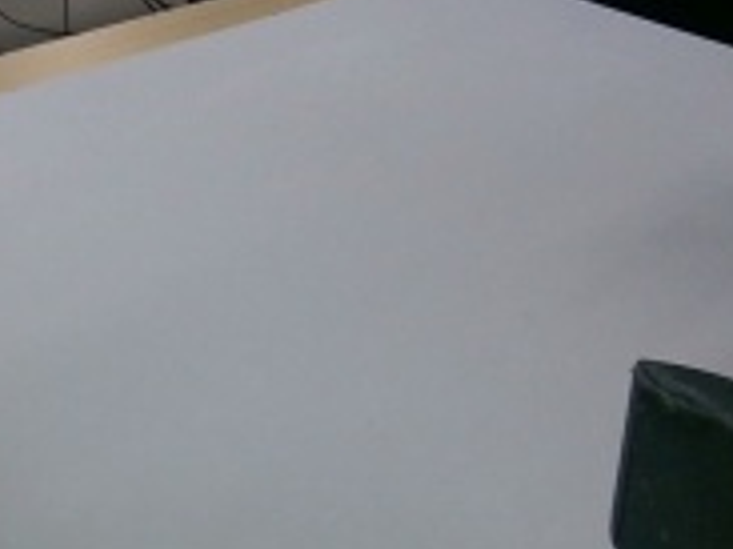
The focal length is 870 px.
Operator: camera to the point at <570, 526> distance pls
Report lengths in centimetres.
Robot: Estimated at 27.6 centimetres.
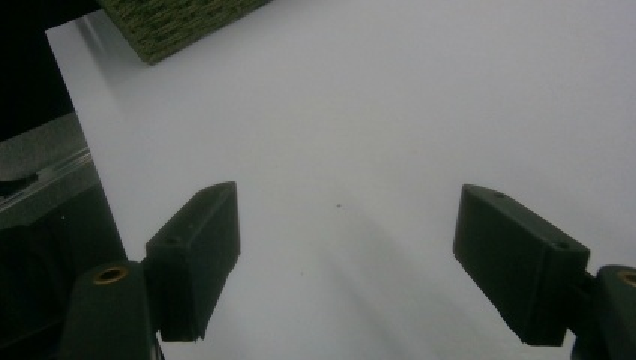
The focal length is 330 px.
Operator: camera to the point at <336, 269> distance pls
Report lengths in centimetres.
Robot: Estimated at 18.6 centimetres.
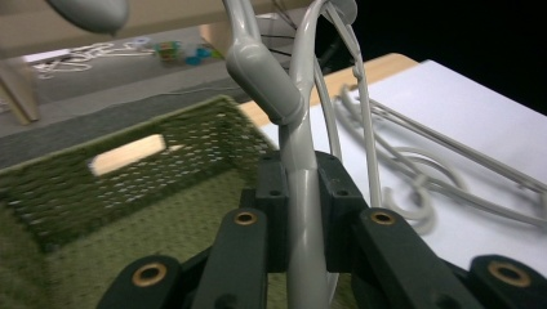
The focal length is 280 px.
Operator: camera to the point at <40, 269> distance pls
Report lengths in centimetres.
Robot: Estimated at 28.6 centimetres.
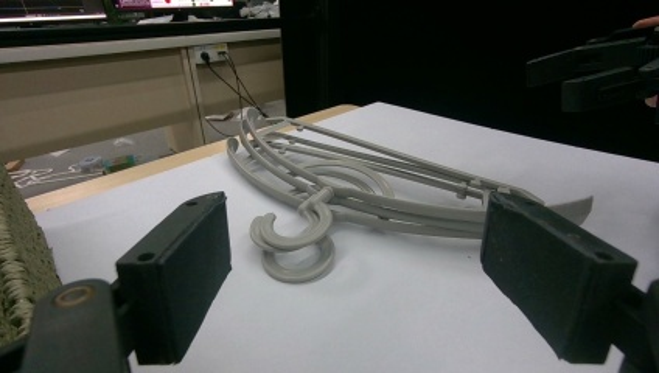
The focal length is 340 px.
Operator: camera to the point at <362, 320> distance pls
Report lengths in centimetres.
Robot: Estimated at 24.3 centimetres.
